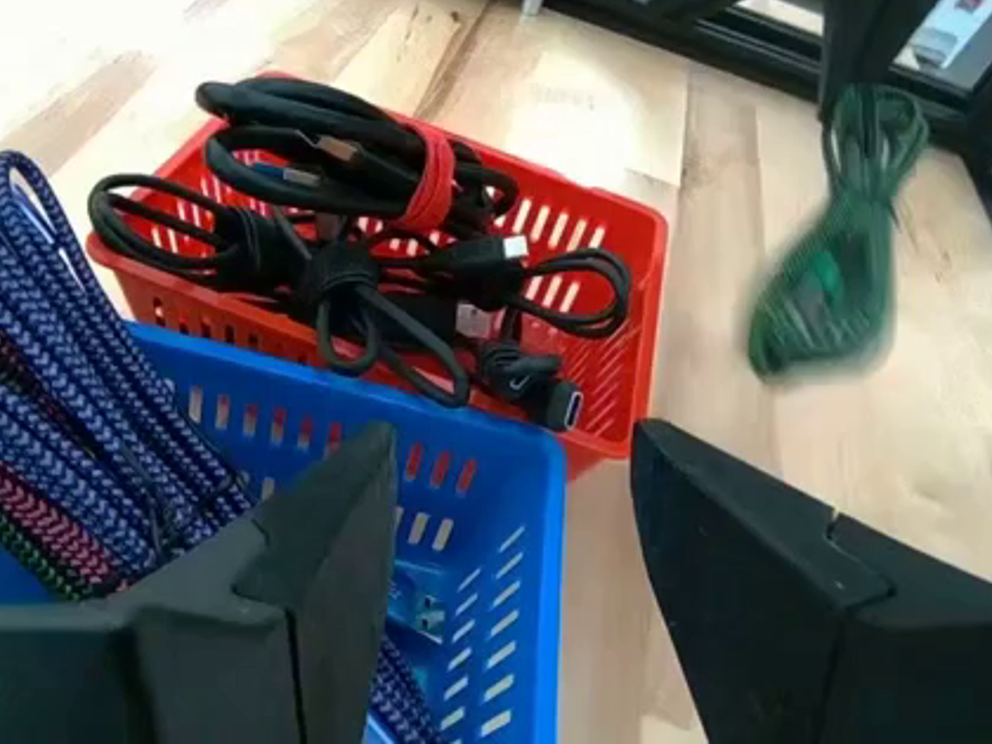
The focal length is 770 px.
Prompt: Relative to the red basket seen at column 572, row 216, is the blue basket seen at column 279, row 409 closer to or farther from the camera?
Response: Closer

Prompt: Horizontal centring check: should the blue basket seen at column 279, row 409 move left or right, with the camera held still?
Response: Right

Prompt: Compared with the red basket seen at column 572, row 216, is the blue basket seen at column 279, row 409 on the right or the left in the picture?
Response: Left

Prompt: Compared to the blue basket seen at column 279, row 409, is the red basket seen at column 572, row 216 down or up on screen?
Response: Up

